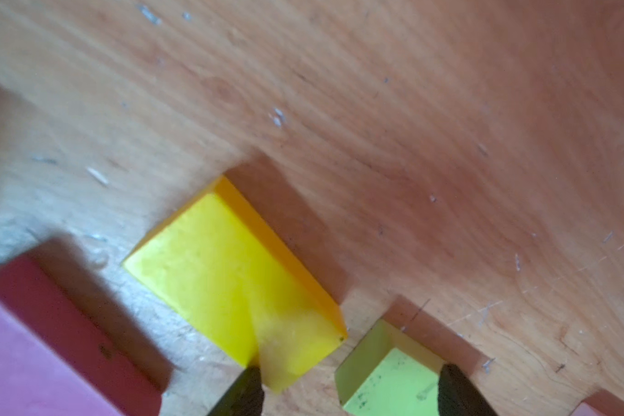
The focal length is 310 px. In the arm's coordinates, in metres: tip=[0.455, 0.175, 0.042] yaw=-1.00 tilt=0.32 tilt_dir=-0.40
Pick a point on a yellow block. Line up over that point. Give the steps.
Yellow block: pixel (213, 261)
Where the gripper would land: (337, 331)
Error right in the picture ≈ -0.037 m
Error up in the picture ≈ 0.040 m
Picture right, in the arm's axes = (cos(yaw), sin(yaw)) = (cos(-1.00), sin(-1.00)) = (0.540, -0.841)
Picture up, in the arm's axes = (-sin(yaw), cos(yaw)) = (0.841, 0.540)
Move = error right * picture right + error up * picture up = -0.037 * (0.540, -0.841) + 0.040 * (0.841, 0.540) = (0.014, 0.053) m
Goal = tip + move = (0.455, 0.175) + (0.014, 0.053) = (0.469, 0.228) m
Distance to move = sqrt(0.014^2 + 0.053^2) = 0.055 m
Already lined up (within 0.02 m)? 0.055 >= 0.02, so no
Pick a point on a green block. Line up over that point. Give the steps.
Green block: pixel (387, 375)
Where the gripper would land: (337, 331)
Error right in the picture ≈ 0.015 m
Error up in the picture ≈ -0.010 m
Picture right, in the arm's axes = (cos(yaw), sin(yaw)) = (cos(-1.00), sin(-1.00)) = (0.540, -0.841)
Picture up, in the arm's axes = (-sin(yaw), cos(yaw)) = (0.841, 0.540)
Move = error right * picture right + error up * picture up = 0.015 * (0.540, -0.841) + (-0.010) * (0.841, 0.540) = (0.000, -0.018) m
Goal = tip + move = (0.455, 0.175) + (0.000, -0.018) = (0.455, 0.157) m
Distance to move = sqrt(0.000^2 + (-0.018)^2) = 0.018 m
Already lined up (within 0.02 m)? 0.018 < 0.02, so yes
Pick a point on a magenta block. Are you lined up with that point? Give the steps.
Magenta block: pixel (20, 366)
Where the gripper would land: (337, 331)
Error right in the picture ≈ -0.086 m
Error up in the picture ≈ 0.017 m (as if seen from straight overhead; perspective puts the point's pixel below the landing spot)
Picture right, in the arm's axes = (cos(yaw), sin(yaw)) = (cos(-1.00), sin(-1.00)) = (0.540, -0.841)
Picture up, in the arm's axes = (-sin(yaw), cos(yaw)) = (0.841, 0.540)
Move = error right * picture right + error up * picture up = -0.086 * (0.540, -0.841) + 0.017 * (0.841, 0.540) = (-0.032, 0.082) m
Goal = tip + move = (0.455, 0.175) + (-0.032, 0.082) = (0.423, 0.257) m
Distance to move = sqrt((-0.032)^2 + 0.082^2) = 0.088 m
Lined up (within 0.02 m)? 0.088 >= 0.02, so no
